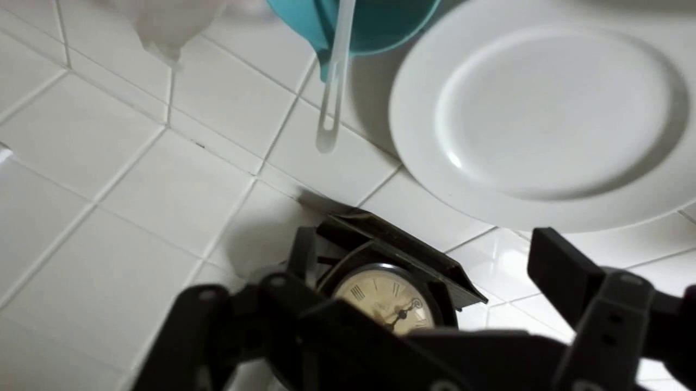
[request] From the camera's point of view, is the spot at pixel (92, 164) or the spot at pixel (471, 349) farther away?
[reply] spot at pixel (92, 164)
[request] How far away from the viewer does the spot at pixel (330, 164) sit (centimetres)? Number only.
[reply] 39.1
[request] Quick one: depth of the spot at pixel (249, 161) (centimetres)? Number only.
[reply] 43.5
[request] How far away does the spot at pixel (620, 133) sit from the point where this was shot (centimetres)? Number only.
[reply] 25.5
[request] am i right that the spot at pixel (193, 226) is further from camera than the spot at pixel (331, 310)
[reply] yes
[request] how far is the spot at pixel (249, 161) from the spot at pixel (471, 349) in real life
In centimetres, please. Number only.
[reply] 37.8
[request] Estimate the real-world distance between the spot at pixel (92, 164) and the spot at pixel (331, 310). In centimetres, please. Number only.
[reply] 38.1
